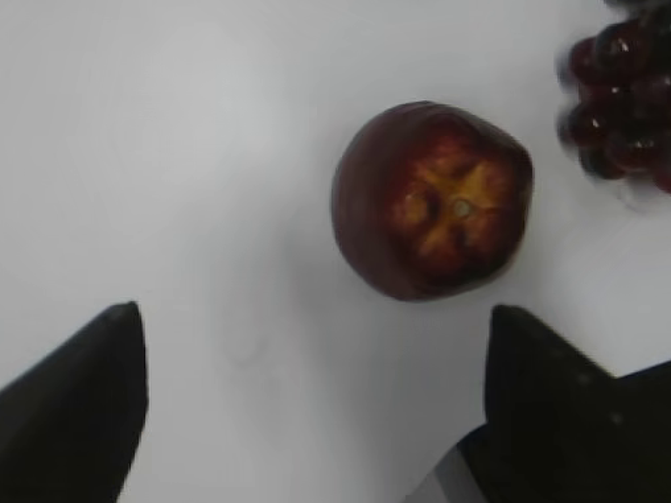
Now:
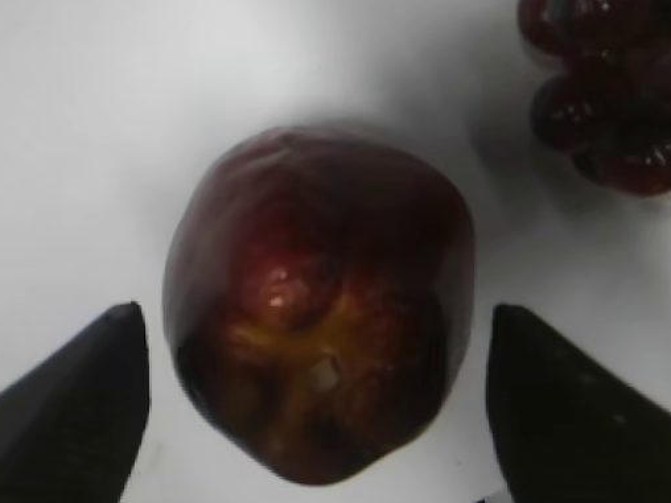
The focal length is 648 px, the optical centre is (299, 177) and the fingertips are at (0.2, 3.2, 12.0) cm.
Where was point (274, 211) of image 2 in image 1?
[441, 118]
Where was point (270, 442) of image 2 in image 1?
[426, 243]
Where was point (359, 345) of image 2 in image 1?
[486, 192]
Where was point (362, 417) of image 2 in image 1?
[483, 233]
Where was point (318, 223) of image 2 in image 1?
[468, 126]
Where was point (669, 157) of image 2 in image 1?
[653, 143]
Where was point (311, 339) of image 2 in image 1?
[457, 186]
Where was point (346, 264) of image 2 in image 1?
[485, 146]
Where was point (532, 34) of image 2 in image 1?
[577, 70]
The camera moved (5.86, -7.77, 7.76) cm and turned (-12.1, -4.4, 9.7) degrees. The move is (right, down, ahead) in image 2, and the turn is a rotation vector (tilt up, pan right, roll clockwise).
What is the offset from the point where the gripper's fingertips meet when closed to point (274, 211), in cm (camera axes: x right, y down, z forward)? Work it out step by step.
In image 1: (441, 118)
Lens distortion: small
With the camera's turn undone = (441, 118) rotated by (12.1, 4.4, -9.7) degrees = (477, -57)
Disparity in y = -57 − 211 = -268 px
Pixels from centre = -57 − 177 = -234 px
Depth = (focal length × move down − pixels from centre × move ahead) ÷ disparity = (648 × (-7.77) − (-234) × 7.76) ÷ (-268) = (-5034.96 − (-1815.84)) ÷ (-268) = -3219.12 ÷ (-268) = 12.0 cm
Right of the camera = (x − centre x) × depth ÷ focal length = (274 − 299) × 12.0 ÷ 648 = -0.5 cm
Down from the camera = (y − centre y) × depth ÷ focal length = (211 − 177) × 12.0 ÷ 648 = 0.6 cm
From the fingertips = (right, down, depth) − fingertips = (-0.5, 0.6, 12.0) − (0.2, 3.2, 12.0) = (-0.7, -2.6, 0.0) cm
Is that point where the fingertips would close? no
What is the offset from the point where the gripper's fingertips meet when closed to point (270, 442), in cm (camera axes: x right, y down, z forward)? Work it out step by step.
In image 1: (426, 243)
Lens distortion: small
With the camera's turn undone = (426, 243) rotated by (12.1, 4.4, -9.7) degrees = (477, 79)
Disparity in y = 79 − 442 = -363 px
Pixels from centre = 79 − 177 = -98 px
Depth = (focal length × move down − pixels from centre × move ahead) ÷ disparity = (648 × (-7.77) − (-98) × 7.76) ÷ (-363) = (-5034.96 − (-760.48)) ÷ (-363) = -4274.48 ÷ (-363) = 11.8 cm
Right of the camera = (x − centre x) × depth ÷ focal length = (270 − 299) × 11.8 ÷ 648 = -0.5 cm
Down from the camera = (y − centre y) × depth ÷ focal length = (442 − 177) × 11.8 ÷ 648 = 4.8 cm
From the fingertips = (right, down, depth) − fingertips = (-0.5, 4.8, 11.8) − (0.2, 3.2, 12.0) = (-0.7, 1.6, -0.2) cm
Is that point where the fingertips would close? maybe
